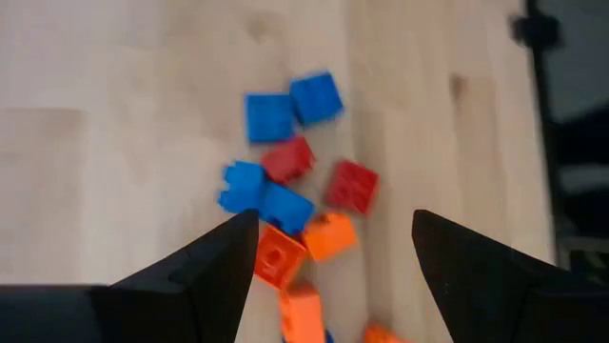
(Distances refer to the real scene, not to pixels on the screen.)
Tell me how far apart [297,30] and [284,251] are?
0.17 metres

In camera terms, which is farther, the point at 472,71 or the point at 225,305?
the point at 472,71

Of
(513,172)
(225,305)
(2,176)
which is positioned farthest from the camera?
(513,172)

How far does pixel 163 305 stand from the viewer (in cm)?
5.0

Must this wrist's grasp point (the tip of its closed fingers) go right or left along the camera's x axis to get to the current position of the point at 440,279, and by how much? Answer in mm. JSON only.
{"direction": "right", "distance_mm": 29}

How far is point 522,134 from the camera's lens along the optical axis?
0.29 meters

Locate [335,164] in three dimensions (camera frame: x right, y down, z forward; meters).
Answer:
(0.023, -0.008, 0.246)

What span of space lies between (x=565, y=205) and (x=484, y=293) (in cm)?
31.0

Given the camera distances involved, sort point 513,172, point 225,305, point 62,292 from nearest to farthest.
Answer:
point 62,292
point 225,305
point 513,172

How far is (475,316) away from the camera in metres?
0.07

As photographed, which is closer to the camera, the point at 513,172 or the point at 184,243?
the point at 184,243

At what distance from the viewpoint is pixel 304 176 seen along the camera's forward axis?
23.9 cm

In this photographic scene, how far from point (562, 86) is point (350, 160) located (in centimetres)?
25.0

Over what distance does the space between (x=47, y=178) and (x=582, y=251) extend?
453mm

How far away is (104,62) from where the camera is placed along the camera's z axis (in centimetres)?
21.4

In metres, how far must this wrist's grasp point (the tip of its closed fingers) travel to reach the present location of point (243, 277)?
0.04

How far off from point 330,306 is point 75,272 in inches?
6.88

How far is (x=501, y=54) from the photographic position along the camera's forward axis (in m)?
0.30

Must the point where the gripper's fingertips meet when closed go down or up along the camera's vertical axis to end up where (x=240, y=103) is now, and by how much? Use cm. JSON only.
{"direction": "up", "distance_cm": 7.3}

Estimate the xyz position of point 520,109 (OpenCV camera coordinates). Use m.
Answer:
(0.208, -0.064, 0.298)

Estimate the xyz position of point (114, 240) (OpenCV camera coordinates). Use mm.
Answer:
(-128, 44, 203)

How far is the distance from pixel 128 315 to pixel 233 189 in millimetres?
161

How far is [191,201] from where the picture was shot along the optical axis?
21.8 centimetres

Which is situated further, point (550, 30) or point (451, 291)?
point (550, 30)

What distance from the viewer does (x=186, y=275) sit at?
0.203 ft

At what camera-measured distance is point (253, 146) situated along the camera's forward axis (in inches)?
9.14

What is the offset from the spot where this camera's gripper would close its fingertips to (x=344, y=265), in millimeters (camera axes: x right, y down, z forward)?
(19, 51, 129)
